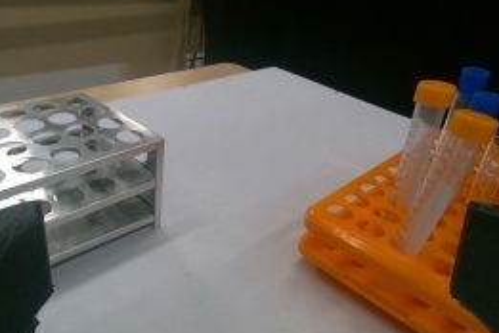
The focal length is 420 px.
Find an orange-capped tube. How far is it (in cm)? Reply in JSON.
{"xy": [434, 92], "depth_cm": 23.8}
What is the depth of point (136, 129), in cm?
28.5
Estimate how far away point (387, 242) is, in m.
0.249
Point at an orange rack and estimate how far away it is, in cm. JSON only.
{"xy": [354, 219], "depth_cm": 26.5}
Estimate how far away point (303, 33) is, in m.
1.391
